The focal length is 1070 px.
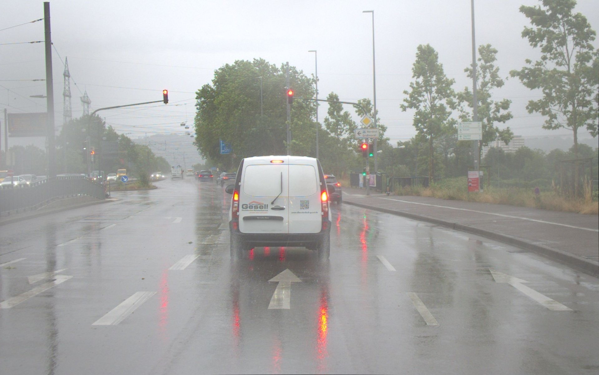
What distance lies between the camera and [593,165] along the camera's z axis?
1390 inches

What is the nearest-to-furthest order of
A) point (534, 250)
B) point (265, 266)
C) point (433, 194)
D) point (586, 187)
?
point (265, 266)
point (534, 250)
point (586, 187)
point (433, 194)

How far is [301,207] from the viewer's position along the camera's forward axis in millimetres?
17710

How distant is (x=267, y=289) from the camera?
17.7 meters

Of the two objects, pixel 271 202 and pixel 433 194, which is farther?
pixel 433 194

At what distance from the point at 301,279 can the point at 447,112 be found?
43419 mm

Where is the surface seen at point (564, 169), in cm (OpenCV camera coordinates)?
(903, -48, 3618)

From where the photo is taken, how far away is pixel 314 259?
17.7 meters

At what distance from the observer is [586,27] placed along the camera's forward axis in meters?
35.2

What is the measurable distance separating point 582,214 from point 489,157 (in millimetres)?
19140

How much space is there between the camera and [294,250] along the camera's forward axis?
57.9ft

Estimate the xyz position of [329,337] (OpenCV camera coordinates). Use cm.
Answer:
(53, 252, 1761)

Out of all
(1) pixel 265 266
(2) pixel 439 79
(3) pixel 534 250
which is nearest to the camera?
(1) pixel 265 266

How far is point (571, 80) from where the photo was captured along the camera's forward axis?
35.6m

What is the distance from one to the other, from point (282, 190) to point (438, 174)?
43.1 m

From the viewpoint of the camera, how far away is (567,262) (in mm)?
17720

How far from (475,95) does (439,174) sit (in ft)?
37.5

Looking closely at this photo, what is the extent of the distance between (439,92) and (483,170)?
54.8ft

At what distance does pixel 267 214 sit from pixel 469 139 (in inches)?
1090

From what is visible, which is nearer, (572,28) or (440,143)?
(572,28)

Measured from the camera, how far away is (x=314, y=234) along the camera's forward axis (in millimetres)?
17647

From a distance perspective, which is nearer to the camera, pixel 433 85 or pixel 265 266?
pixel 265 266

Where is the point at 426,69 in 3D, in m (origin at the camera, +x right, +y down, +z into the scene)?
(7.18, -6.32, 59.66)
